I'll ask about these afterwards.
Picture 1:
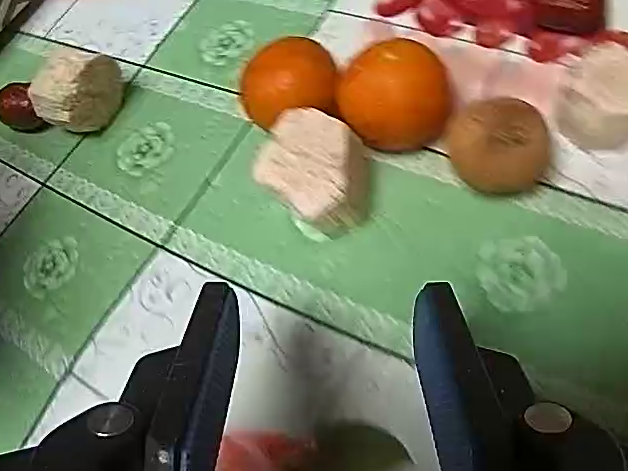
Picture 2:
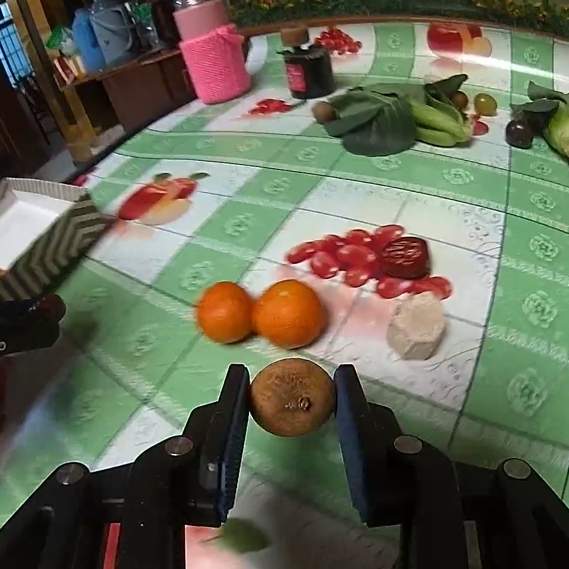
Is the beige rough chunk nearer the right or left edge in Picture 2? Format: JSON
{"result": "right"}
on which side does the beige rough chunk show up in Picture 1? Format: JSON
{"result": "left"}
